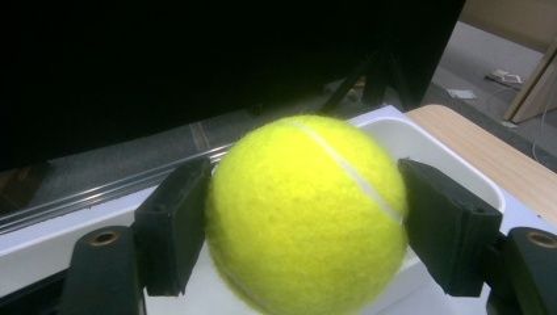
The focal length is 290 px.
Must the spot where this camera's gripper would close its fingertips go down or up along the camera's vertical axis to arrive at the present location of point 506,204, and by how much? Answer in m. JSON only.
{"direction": "down", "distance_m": 0.038}

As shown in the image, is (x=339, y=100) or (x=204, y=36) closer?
(x=204, y=36)

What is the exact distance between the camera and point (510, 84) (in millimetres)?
1661

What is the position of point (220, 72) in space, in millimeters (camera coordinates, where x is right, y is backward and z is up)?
(-215, -1061, 314)

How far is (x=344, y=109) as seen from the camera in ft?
5.233

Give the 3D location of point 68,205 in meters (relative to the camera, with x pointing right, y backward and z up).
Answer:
(-0.811, -1.100, -0.187)

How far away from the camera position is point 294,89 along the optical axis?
1280 mm

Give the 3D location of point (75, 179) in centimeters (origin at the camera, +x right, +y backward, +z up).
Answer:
(-86.7, -121.4, -9.4)

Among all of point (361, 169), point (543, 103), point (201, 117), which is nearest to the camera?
point (361, 169)

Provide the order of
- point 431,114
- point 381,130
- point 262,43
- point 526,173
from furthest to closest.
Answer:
point 262,43 → point 431,114 → point 526,173 → point 381,130

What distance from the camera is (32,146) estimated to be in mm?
1001

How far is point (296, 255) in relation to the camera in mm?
64

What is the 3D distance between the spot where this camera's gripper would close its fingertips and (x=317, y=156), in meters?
0.046

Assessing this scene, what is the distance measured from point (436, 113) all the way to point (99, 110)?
1043mm

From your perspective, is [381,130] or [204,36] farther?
[204,36]

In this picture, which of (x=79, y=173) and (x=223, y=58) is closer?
(x=223, y=58)

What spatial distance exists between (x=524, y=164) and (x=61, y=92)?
1.158 metres

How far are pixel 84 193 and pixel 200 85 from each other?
0.647 meters

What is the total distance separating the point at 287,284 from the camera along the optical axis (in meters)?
0.067

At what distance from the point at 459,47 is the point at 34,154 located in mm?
2518

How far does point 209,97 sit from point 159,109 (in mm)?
193

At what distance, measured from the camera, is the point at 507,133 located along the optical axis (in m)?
1.373

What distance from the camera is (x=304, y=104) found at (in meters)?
1.604

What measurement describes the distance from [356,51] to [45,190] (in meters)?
1.431

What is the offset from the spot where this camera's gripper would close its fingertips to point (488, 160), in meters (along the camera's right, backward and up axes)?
(0.245, -0.230, 0.002)

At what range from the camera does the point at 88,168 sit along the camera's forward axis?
4.133ft

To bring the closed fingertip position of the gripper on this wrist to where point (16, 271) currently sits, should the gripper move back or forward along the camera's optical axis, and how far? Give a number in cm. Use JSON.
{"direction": "forward", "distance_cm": 3.6}
